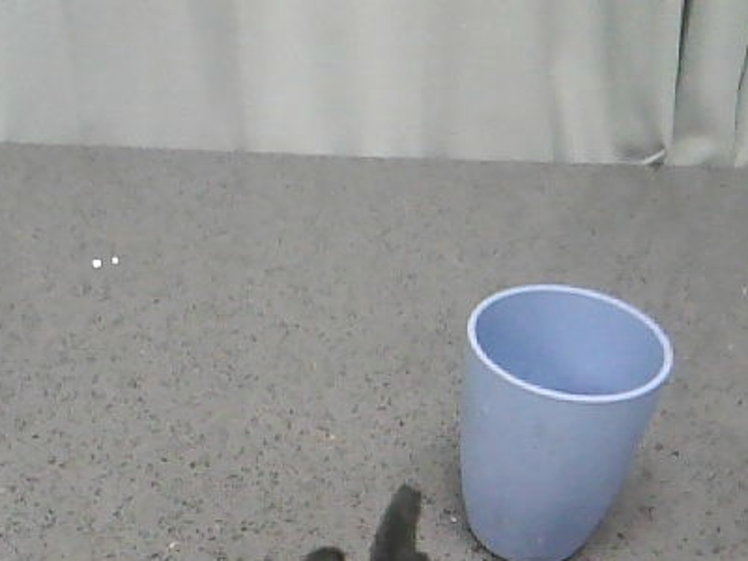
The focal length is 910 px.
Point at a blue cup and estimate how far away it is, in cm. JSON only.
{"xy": [569, 365], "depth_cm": 40.2}
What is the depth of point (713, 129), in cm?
74.3
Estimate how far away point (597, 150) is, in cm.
75.0
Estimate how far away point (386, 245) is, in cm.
62.2
